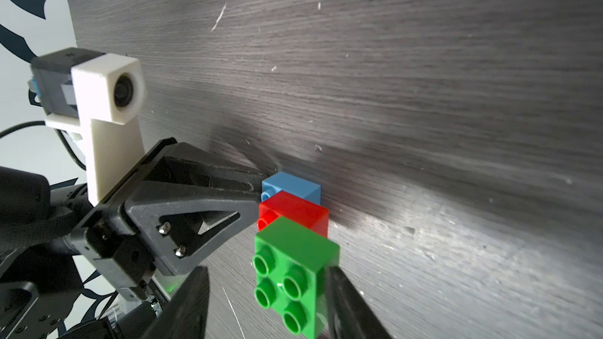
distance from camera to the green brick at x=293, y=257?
9.9 cm.
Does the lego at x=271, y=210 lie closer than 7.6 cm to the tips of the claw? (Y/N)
Y.
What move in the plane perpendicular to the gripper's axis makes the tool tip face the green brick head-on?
Right by 0.7 cm, up by 0.3 cm.
